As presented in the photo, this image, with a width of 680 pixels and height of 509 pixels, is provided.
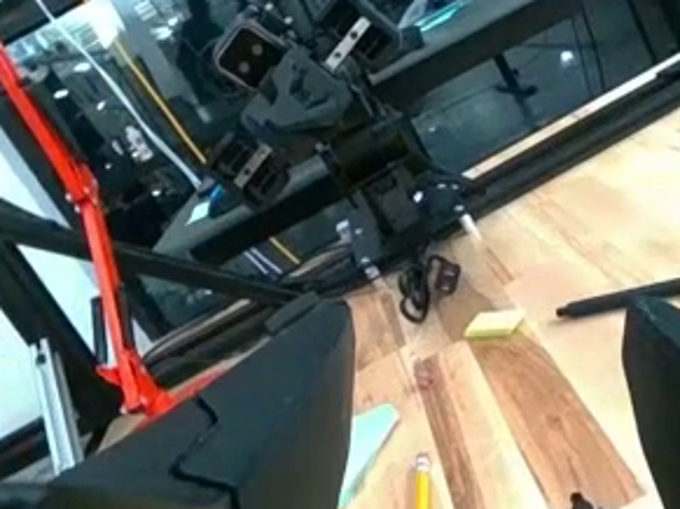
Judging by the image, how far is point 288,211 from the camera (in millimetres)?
1095

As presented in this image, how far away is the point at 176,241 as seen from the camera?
115.7cm

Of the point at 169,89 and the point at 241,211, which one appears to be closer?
the point at 241,211

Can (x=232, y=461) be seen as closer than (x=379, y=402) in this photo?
Yes

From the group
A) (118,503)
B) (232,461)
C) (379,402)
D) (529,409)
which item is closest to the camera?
(118,503)

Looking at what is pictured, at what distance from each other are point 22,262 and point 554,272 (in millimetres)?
509

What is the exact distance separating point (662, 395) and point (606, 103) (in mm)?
811

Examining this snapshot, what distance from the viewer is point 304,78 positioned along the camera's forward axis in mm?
581

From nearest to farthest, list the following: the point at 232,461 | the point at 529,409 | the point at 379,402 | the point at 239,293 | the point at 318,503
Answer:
the point at 232,461, the point at 318,503, the point at 529,409, the point at 379,402, the point at 239,293

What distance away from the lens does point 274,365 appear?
0.083 m

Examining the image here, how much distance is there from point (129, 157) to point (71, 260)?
2.868 metres

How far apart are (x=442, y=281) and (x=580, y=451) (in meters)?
0.274

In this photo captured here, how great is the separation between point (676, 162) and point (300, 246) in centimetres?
59.7

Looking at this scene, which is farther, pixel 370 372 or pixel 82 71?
pixel 82 71

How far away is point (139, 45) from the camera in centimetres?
341.5

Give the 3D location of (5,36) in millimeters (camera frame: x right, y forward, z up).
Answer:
(-1419, 3352, 941)

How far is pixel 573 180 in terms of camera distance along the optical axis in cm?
71.1

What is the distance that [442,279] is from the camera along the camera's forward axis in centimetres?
64.6

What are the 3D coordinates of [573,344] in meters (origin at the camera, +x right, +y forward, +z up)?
(0.148, 0.471, -0.057)

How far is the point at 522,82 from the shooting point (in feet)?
11.809

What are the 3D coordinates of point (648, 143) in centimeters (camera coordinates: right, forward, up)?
(29.5, 69.2, 10.6)

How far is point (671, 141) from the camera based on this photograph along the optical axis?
26.22 inches

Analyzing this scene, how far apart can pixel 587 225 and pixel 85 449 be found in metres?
0.513
